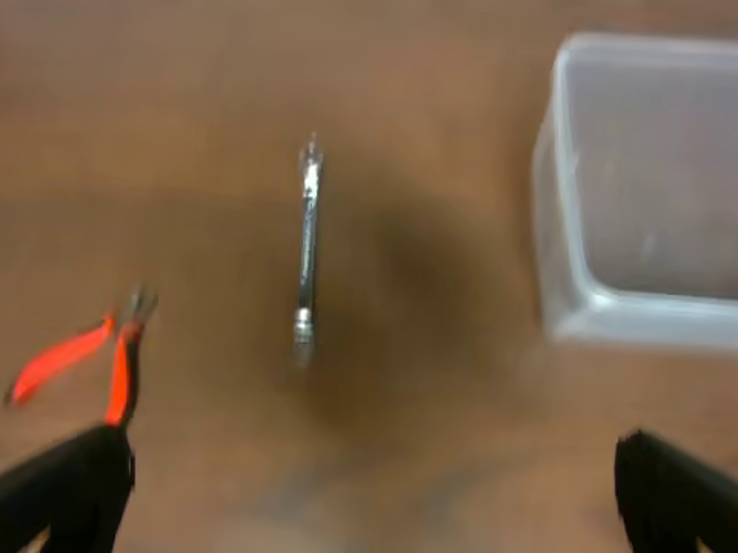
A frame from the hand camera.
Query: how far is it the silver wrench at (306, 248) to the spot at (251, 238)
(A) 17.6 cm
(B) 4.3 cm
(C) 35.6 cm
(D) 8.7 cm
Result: (B) 4.3 cm
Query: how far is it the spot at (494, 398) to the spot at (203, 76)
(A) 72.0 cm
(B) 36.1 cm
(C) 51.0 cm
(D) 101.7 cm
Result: (B) 36.1 cm
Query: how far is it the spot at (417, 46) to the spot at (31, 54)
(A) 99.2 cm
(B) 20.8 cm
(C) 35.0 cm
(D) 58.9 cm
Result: (C) 35.0 cm
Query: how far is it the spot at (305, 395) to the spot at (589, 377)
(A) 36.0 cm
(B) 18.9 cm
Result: (B) 18.9 cm
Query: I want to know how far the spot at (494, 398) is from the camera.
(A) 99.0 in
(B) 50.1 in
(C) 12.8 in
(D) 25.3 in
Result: (C) 12.8 in
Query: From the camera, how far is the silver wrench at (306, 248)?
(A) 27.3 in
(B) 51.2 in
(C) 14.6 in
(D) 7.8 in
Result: (C) 14.6 in
